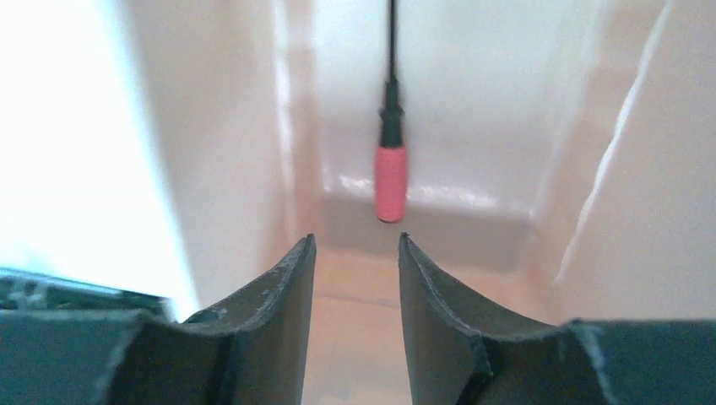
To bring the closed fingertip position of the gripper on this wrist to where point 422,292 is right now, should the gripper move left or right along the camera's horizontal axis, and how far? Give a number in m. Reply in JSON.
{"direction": "right", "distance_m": 0.017}

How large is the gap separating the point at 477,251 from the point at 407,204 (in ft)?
0.224

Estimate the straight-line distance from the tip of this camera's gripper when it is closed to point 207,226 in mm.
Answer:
71

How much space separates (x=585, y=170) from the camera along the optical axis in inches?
8.35

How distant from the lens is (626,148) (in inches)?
7.02

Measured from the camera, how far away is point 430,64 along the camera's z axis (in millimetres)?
224

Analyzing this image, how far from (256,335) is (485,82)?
210mm

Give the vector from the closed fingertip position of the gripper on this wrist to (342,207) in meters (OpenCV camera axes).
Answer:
(-0.013, -0.013, 0.134)

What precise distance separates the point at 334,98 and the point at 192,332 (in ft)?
0.718

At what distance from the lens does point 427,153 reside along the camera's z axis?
0.252m

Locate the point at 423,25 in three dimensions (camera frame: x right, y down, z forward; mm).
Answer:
(37, -105, 214)

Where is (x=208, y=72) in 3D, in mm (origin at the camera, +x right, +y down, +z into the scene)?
(-63, -54, 150)

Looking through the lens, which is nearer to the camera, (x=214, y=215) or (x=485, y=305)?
(x=485, y=305)

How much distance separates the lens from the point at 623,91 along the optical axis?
0.593 feet

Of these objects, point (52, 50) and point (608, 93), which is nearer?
point (608, 93)

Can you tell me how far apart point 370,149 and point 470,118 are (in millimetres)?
71

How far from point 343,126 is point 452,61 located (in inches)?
3.26

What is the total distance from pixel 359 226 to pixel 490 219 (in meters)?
0.099

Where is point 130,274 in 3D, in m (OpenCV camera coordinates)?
(-0.238, 0.074, 0.372)

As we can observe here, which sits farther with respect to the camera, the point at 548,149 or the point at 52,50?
the point at 52,50

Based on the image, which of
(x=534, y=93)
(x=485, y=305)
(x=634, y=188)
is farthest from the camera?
(x=534, y=93)

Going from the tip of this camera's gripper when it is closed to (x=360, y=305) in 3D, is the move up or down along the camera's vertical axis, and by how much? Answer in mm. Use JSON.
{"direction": "down", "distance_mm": 54}

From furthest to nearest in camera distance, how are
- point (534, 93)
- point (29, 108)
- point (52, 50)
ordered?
point (29, 108), point (52, 50), point (534, 93)

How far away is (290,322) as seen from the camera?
0.093m

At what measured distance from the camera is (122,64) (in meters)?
0.112

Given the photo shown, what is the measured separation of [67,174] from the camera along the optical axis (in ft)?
1.042

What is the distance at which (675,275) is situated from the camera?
0.487ft
